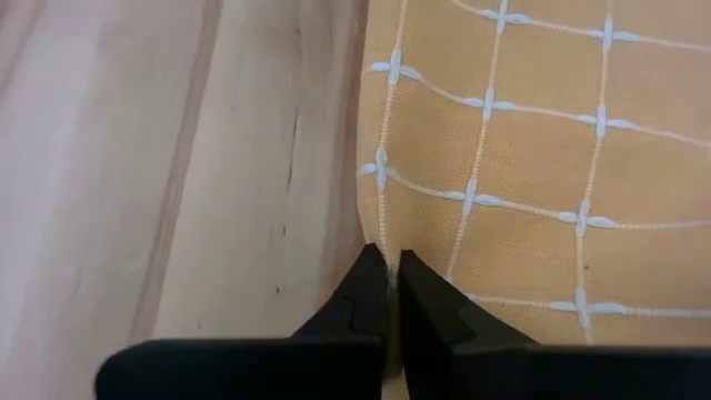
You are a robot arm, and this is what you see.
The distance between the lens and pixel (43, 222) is 4.5 in.
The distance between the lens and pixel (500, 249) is 4.4 in.
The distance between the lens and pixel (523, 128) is 4.7 in.
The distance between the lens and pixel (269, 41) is 4.9 in.
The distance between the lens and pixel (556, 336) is 4.2 in.
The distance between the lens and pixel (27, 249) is 4.5 in.
